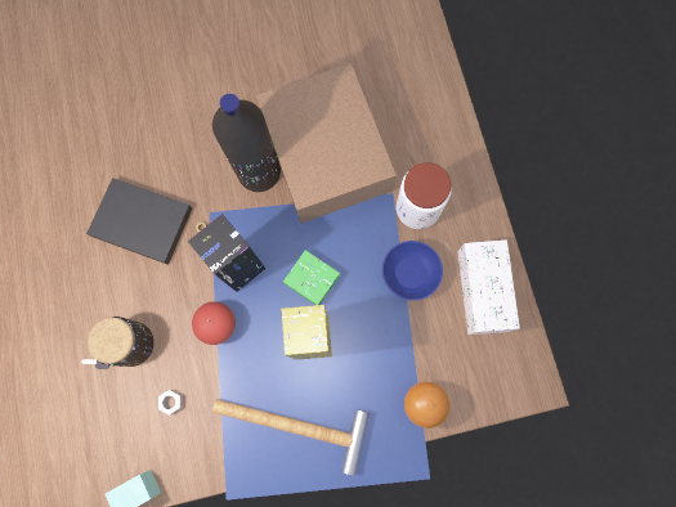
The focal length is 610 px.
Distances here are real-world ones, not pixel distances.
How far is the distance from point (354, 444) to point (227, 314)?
12.87 inches

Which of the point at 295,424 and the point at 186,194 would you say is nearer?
the point at 295,424

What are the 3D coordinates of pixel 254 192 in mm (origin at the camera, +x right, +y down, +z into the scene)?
(-168, -123, 1215)

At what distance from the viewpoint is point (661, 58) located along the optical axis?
2193 mm

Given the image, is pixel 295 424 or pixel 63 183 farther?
pixel 63 183

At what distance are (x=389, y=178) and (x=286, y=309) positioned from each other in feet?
1.082

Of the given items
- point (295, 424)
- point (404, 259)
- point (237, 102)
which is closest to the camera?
point (237, 102)

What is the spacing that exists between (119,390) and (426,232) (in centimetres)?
66.1

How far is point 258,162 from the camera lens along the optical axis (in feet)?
3.498

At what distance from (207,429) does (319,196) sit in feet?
1.567

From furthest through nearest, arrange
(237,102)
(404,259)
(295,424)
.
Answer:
1. (404,259)
2. (295,424)
3. (237,102)

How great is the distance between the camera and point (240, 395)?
3.716 ft

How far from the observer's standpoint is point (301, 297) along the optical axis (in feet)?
3.833

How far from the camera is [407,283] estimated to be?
1.166 m

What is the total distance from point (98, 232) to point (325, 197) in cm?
45.3

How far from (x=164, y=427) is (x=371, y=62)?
0.838 m

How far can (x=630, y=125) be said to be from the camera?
7.026ft

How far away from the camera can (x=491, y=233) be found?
3.898 feet

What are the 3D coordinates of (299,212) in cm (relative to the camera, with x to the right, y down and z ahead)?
(-7.2, -7.6, 112.6)

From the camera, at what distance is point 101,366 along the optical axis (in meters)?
1.146

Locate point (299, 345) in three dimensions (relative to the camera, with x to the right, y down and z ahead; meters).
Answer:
(-0.060, 0.143, 0.944)

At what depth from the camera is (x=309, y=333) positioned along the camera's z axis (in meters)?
0.948
